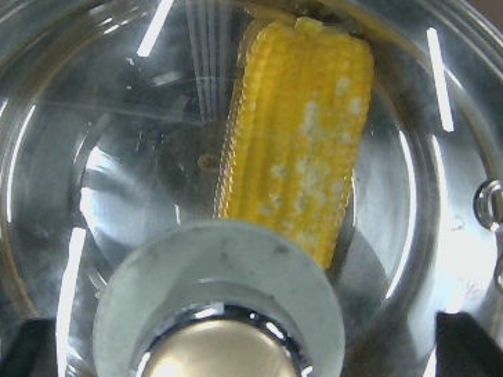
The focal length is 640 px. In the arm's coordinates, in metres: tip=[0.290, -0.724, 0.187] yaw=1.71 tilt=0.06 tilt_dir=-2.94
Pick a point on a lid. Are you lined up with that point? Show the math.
Lid: pixel (64, 116)
Spot straight below the gripper: (242, 330)
Gap right in the picture ≈ -0.070 m
Gap up in the picture ≈ 0.045 m
Picture right, in the arm's axes = (cos(yaw), sin(yaw)) = (cos(1.71), sin(1.71)) = (-0.139, 0.990)
Picture up, in the arm's axes = (-sin(yaw), cos(yaw)) = (-0.990, -0.139)
Move = gap right · picture right + gap up · picture up = -0.070 · (-0.139, 0.990) + 0.045 · (-0.990, -0.139) = (-0.035, -0.076) m
Goal = tip + move = (0.290, -0.724) + (-0.035, -0.076) = (0.255, -0.800) m
Distance to move = √((-0.035)² + (-0.076)²) = 0.084 m
Lined up (within 0.02 m)? 0.084 ≥ 0.02, so no
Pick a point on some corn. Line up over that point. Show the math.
Corn: pixel (300, 102)
Spot straight below the gripper: (242, 330)
Gap right in the picture ≈ 0.028 m
Gap up in the picture ≈ 0.052 m
Picture right, in the arm's axes = (cos(yaw), sin(yaw)) = (cos(1.71), sin(1.71)) = (-0.139, 0.990)
Picture up, in the arm's axes = (-sin(yaw), cos(yaw)) = (-0.990, -0.139)
Move = gap right · picture right + gap up · picture up = 0.028 · (-0.139, 0.990) + 0.052 · (-0.990, -0.139) = (-0.055, 0.020) m
Goal = tip + move = (0.290, -0.724) + (-0.055, 0.020) = (0.235, -0.704) m
Distance to move = √((-0.055)² + 0.020²) = 0.059 m
Lined up to begin with (within 0.02 m)? 0.059 ≥ 0.02, so no
